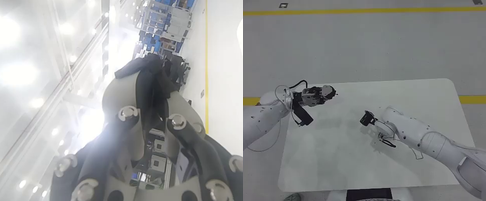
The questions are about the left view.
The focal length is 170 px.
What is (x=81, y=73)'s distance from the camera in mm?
12245

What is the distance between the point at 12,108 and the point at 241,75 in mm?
11123

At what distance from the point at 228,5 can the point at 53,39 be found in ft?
32.000

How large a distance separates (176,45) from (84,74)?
7307mm

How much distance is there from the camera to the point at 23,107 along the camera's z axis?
432.48 inches

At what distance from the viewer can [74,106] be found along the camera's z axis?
12.767m

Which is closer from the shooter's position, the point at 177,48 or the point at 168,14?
the point at 168,14

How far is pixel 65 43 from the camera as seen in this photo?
10716 millimetres

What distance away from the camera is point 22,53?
30.400 feet

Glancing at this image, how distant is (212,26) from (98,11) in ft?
31.970

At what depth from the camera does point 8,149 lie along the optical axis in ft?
38.486

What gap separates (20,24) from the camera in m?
8.432

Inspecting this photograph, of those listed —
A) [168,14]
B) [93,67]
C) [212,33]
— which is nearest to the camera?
[212,33]

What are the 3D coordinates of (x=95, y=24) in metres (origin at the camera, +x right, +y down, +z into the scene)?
(-1.622, -5.153, 11.612)

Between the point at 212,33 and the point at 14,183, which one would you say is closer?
the point at 212,33

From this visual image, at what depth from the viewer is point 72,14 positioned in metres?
10.073

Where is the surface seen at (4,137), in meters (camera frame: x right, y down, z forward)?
(-5.964, 1.784, 11.012)

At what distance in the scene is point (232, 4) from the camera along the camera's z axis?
2359 mm

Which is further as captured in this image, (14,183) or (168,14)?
(14,183)

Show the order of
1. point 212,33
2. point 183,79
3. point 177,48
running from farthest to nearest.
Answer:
point 177,48
point 183,79
point 212,33

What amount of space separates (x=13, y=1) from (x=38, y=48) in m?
2.513

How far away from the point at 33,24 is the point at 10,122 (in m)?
5.281

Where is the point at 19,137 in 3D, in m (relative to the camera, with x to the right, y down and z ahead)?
(-5.627, 1.960, 11.837)
